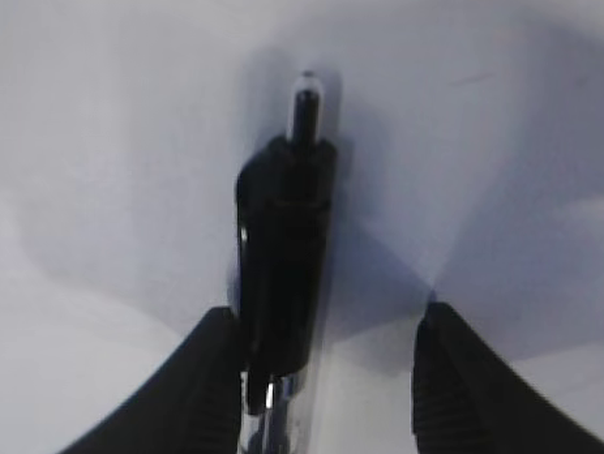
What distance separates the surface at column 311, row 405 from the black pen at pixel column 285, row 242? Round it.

About 4 cm

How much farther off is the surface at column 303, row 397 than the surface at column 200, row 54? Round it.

About 3 cm

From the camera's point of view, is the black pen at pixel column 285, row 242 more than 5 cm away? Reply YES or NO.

YES

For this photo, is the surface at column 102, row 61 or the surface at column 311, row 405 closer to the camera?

The surface at column 102, row 61

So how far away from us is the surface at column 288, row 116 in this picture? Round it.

About 10 cm

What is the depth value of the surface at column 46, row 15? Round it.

About 10 cm

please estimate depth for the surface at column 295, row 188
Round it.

About 10 cm

